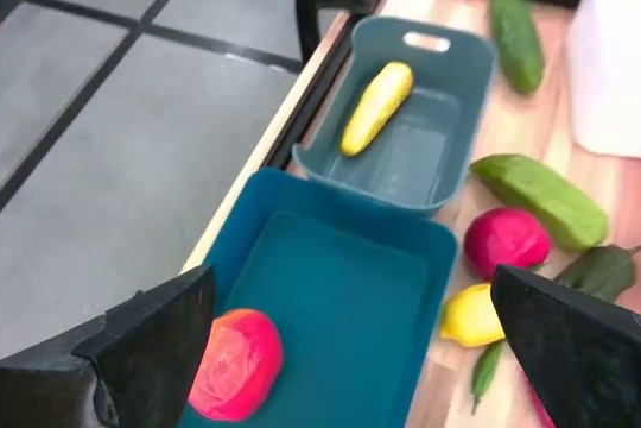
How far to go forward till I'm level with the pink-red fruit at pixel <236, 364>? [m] Approximately 0.121m.
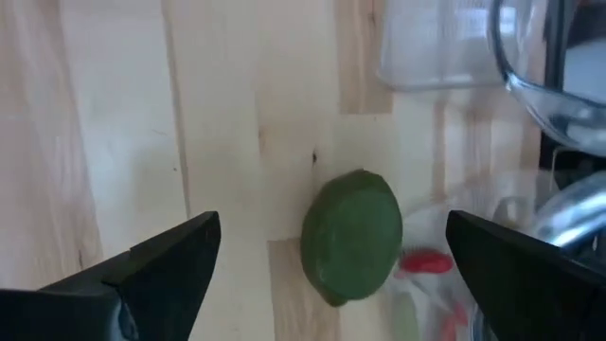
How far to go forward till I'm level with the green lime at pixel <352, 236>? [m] Approximately 0.043m.
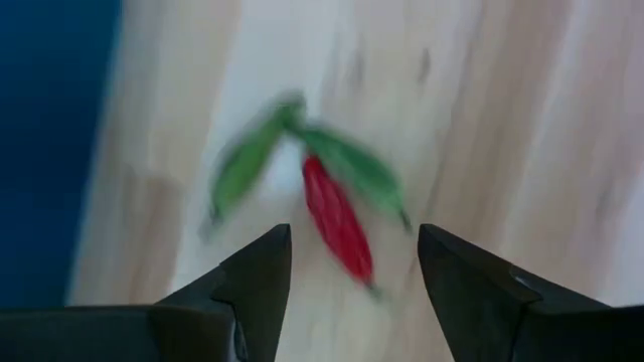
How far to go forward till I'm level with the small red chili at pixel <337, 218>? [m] Approximately 0.017m.
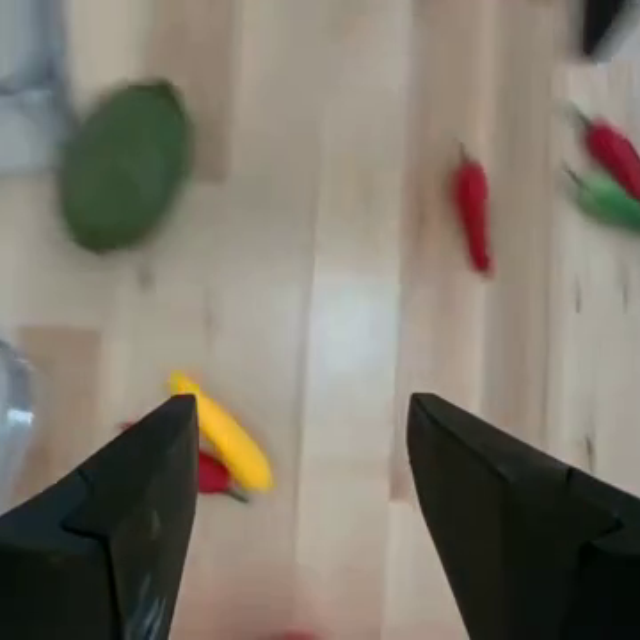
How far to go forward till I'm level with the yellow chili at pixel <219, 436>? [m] Approximately 0.127m.
